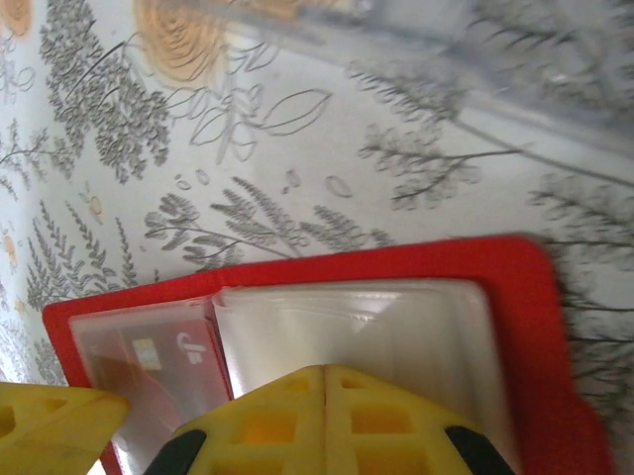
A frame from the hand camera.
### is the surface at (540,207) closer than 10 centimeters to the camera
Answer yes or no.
yes

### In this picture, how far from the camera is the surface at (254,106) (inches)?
3.8 inches

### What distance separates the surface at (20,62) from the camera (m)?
0.168 meters

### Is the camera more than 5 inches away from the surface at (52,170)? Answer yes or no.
yes

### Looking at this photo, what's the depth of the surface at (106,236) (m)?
0.160 meters

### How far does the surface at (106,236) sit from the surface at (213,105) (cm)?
8.8 centimeters

